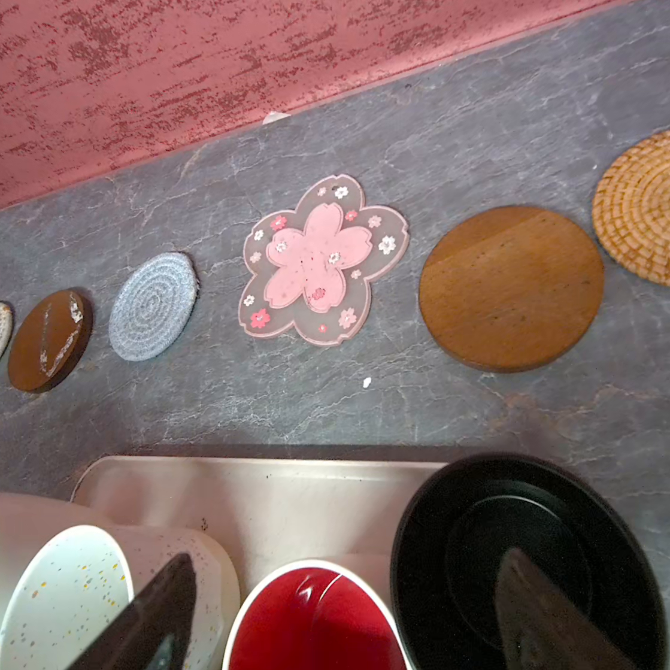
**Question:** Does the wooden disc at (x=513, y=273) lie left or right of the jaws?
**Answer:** right

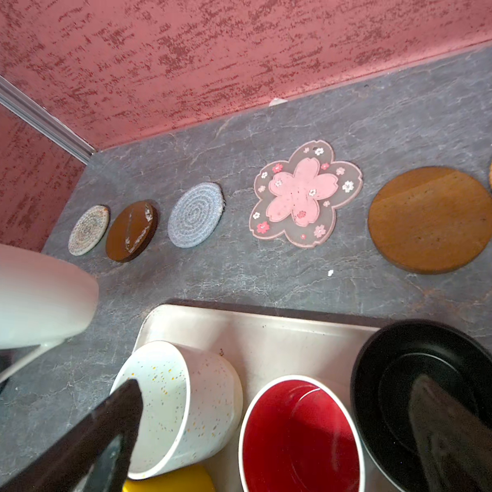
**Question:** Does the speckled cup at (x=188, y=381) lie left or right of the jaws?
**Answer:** left

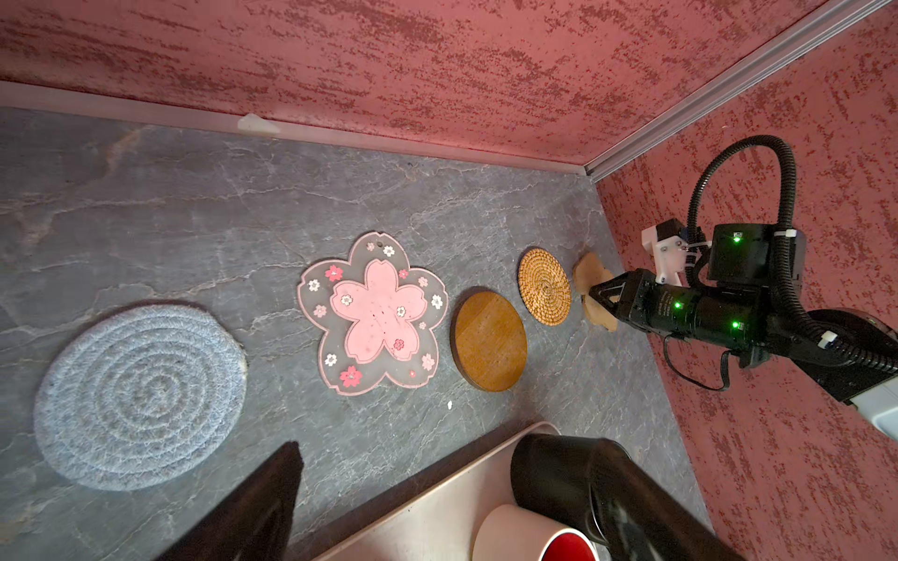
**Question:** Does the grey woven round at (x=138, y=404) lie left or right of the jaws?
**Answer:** left

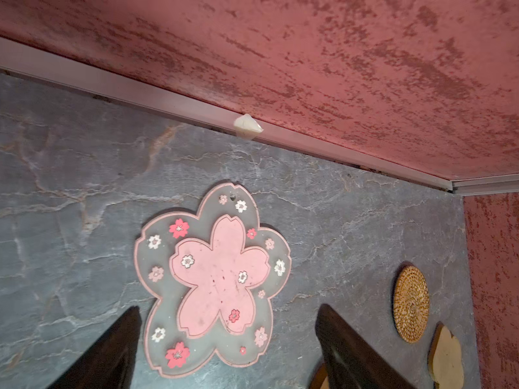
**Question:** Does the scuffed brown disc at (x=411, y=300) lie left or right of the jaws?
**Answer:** right

